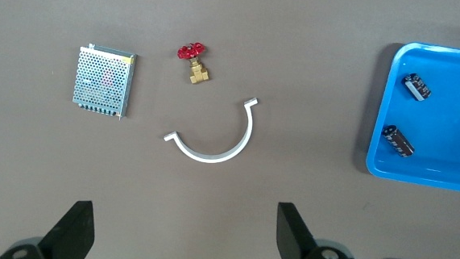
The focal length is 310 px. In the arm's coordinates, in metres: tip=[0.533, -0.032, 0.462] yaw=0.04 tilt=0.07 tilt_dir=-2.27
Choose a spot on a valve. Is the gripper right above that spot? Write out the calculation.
Valve: pixel (188, 52)
Spot straight below the gripper: (210, 99)
Error right in the image ≈ -0.037 m
Error up in the image ≈ 0.094 m
Image right, in the arm's axes = (cos(yaw), sin(yaw)) = (cos(0.04), sin(0.04)) = (0.999, 0.040)
Image up, in the arm's axes = (-sin(yaw), cos(yaw)) = (-0.040, 0.999)
Move = error right × image right + error up × image up = -0.037 × (0.999, 0.040) + 0.094 × (-0.040, 0.999) = (-0.041, 0.092) m
Target = tip + move = (0.533, -0.032) + (-0.041, 0.092) = (0.492, 0.060) m
Length of the move = √((-0.041)² + 0.092²) = 0.101 m
Lined up (within 0.02 m)? 0.101 ≥ 0.02, so no
